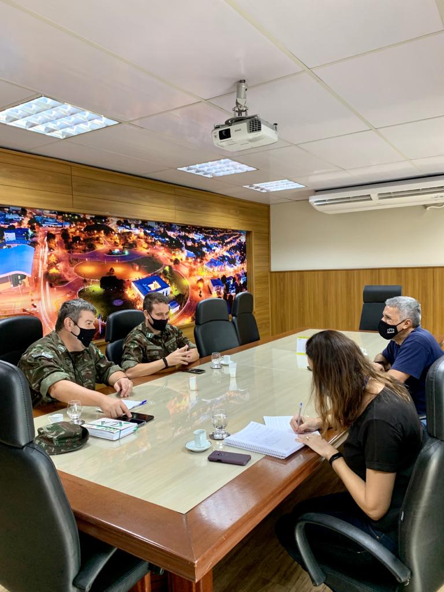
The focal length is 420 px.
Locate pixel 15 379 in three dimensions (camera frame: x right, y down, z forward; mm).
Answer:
(-526, 213, 1072)

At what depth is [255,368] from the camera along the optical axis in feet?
10.2

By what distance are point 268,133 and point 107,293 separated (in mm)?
2768

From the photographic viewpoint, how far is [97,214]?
4.43 metres

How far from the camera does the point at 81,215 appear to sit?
173 inches

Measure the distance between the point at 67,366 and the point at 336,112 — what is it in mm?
2529

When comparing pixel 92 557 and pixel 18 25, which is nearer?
pixel 92 557

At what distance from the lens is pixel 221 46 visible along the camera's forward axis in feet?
6.91

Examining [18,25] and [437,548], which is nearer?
[437,548]

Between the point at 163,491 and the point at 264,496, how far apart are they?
33 cm

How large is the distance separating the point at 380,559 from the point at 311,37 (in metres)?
2.20

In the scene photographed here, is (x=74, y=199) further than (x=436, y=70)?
Yes

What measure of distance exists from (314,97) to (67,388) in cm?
235

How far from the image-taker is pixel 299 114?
10.1ft

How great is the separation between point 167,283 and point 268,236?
2.72m

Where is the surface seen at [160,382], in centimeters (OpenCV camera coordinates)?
(-40, 56, 274)

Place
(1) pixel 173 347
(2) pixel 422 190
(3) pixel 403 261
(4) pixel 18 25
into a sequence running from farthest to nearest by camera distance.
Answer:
1. (3) pixel 403 261
2. (2) pixel 422 190
3. (1) pixel 173 347
4. (4) pixel 18 25

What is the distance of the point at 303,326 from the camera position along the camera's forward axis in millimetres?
7320

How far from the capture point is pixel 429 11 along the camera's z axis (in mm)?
1869

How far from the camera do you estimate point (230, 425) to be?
77.0 inches

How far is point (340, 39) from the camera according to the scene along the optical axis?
6.82 feet

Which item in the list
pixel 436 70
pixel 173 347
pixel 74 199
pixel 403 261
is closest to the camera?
pixel 436 70

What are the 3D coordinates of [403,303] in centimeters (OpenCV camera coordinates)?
(114, 5, 264)
